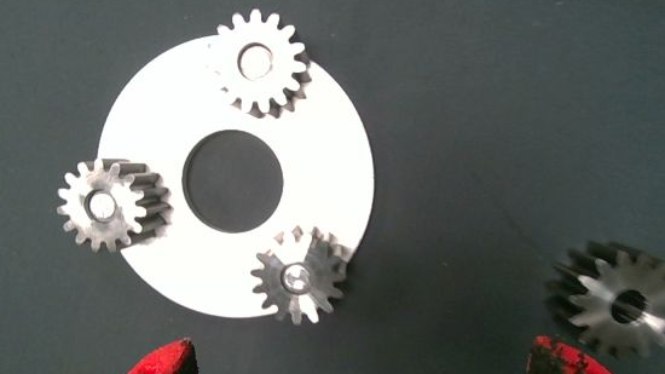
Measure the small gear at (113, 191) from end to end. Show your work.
Actual size ≈ 4.0 cm
Edges: (111, 250), (115, 160)
Size in the image = √((115 - 111)² + (250 - 160)²) = 90 px
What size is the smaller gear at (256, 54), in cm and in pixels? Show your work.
Actual size ≈ 4.7 cm
Edges: (237, 13), (282, 108)
Size in the image = √((282 - 237)² + (108 - 13)²) = 105 px
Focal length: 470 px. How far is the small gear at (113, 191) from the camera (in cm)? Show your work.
Depth = focal length · actual size / size in the image = 470 · 4.0 / 90 = 20.9 cm
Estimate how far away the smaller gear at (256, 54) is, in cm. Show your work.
Depth = focal length · actual size / size in the image = 470 · 4.7 / 105 = 21.0 cm
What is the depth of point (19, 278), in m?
0.246
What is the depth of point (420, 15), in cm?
22.3
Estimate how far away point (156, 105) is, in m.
0.224
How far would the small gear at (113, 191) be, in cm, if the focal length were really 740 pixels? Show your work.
Depth = focal length · actual size / size in the image = 740 · 4.0 / 90 = 32.9 cm
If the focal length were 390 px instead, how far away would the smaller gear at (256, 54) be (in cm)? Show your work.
Depth = focal length · actual size / size in the image = 390 · 4.7 / 105 = 17.5 cm
